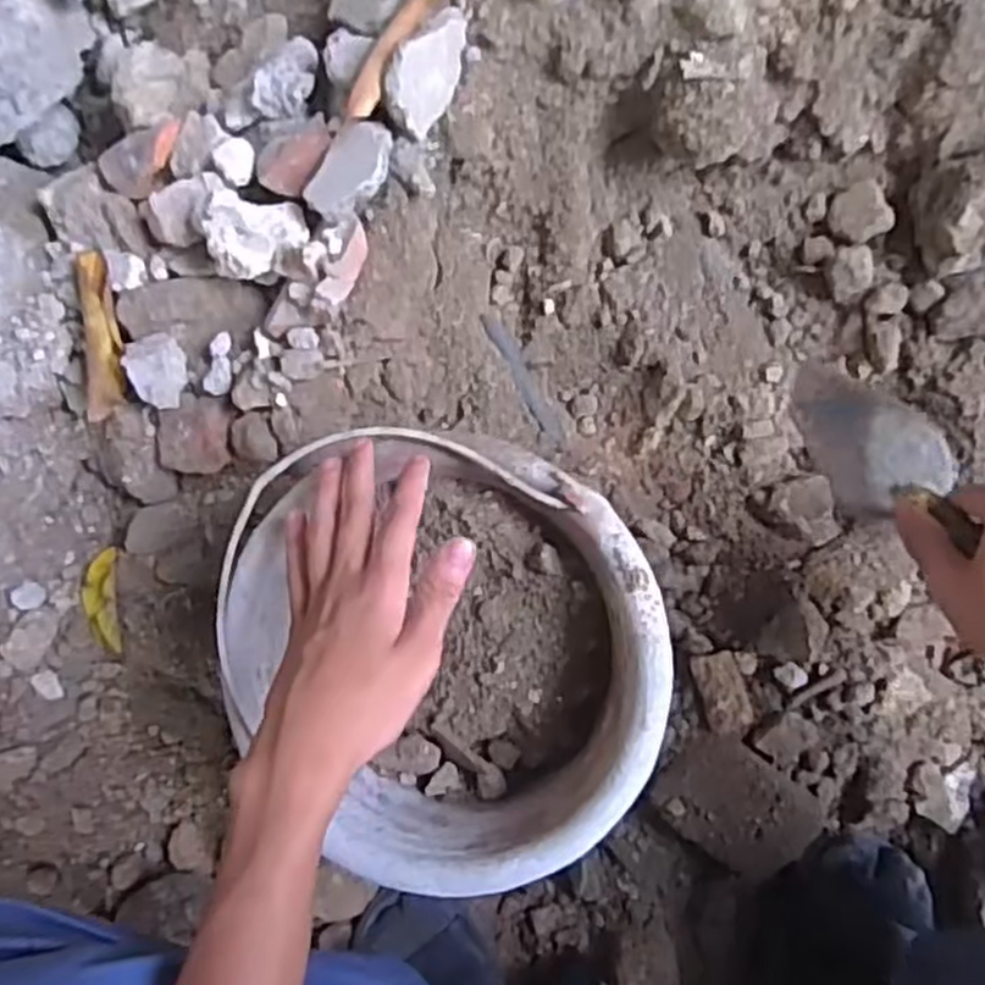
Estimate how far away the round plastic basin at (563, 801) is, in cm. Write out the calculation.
Endpoints: (444, 436), (444, 898)
Real span ≈ 27.0 cm
Apparent span = 898 - 436 = 462 px
Focal length ≈ 910 px
Depth = focal length × real span / apparent span = 910 × 27.0 / 462 = 53.2 cm
